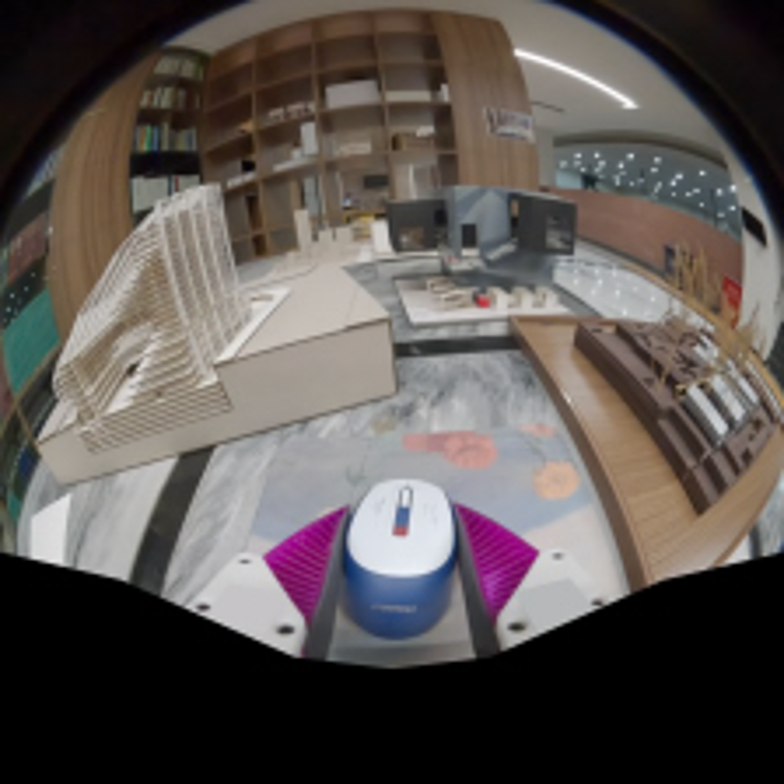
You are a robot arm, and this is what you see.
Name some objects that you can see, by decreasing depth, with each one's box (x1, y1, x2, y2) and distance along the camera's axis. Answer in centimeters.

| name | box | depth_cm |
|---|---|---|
| computer monitor | [385, 200, 448, 252] | 48.2 |
| white architectural model | [427, 276, 476, 312] | 47.9 |
| white architectural model | [486, 287, 511, 312] | 46.2 |
| computer monitor | [508, 192, 578, 256] | 36.5 |
| white architectural model | [35, 186, 396, 483] | 22.0 |

